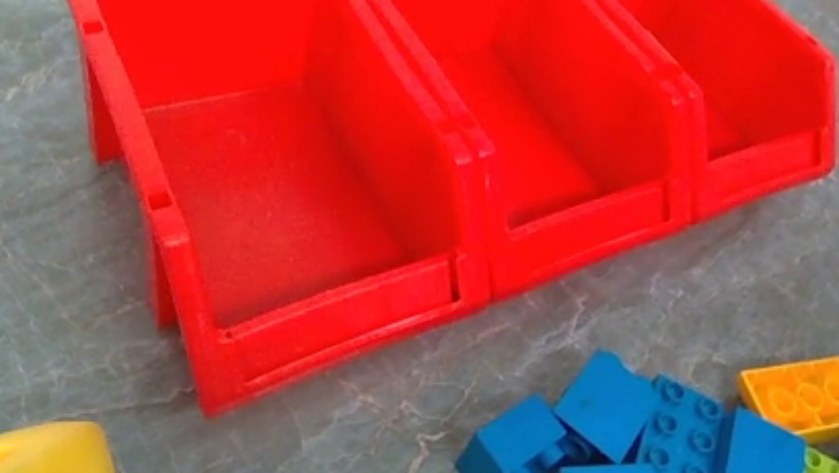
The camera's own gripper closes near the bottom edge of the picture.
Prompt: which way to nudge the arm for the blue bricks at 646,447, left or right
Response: right

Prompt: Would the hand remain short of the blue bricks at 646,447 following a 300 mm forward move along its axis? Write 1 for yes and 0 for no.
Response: 0

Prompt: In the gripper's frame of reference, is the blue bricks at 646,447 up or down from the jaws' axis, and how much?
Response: down by 174 mm

